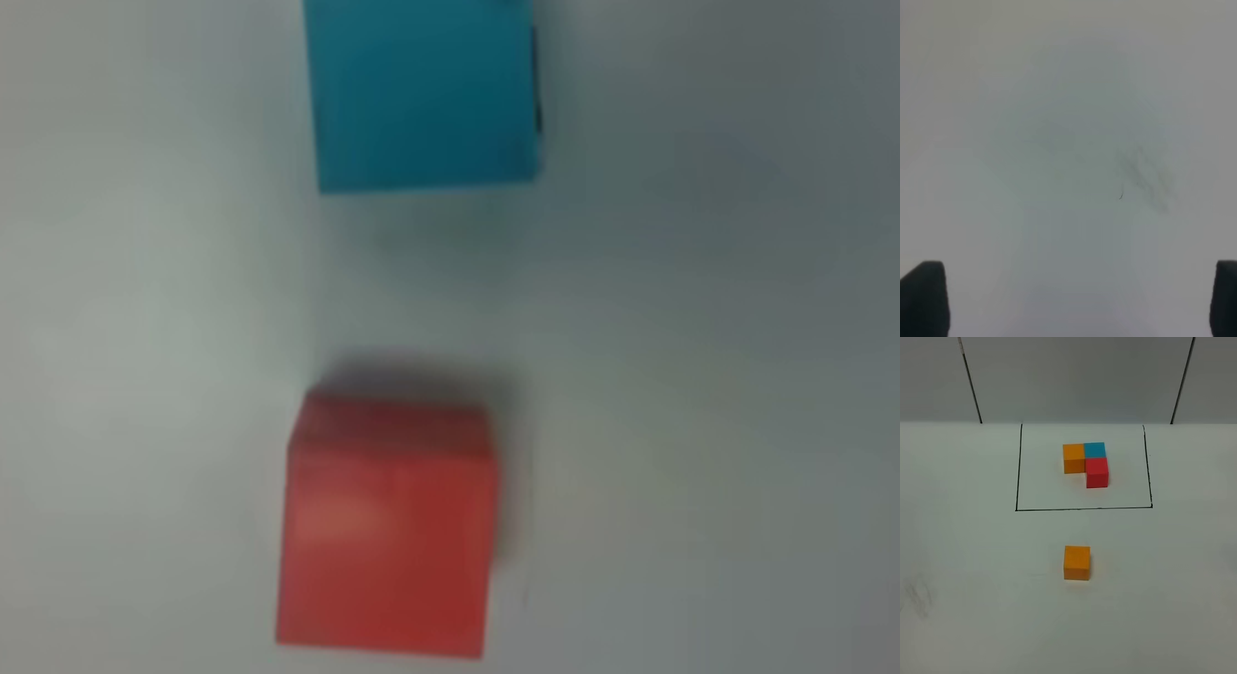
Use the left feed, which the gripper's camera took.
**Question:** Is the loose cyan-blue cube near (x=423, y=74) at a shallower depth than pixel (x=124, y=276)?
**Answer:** yes

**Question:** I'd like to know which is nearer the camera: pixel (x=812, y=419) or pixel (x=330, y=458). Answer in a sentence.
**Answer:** Pixel (x=330, y=458) is closest.

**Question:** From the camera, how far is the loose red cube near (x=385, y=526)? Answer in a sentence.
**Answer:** That's 0.254 metres.

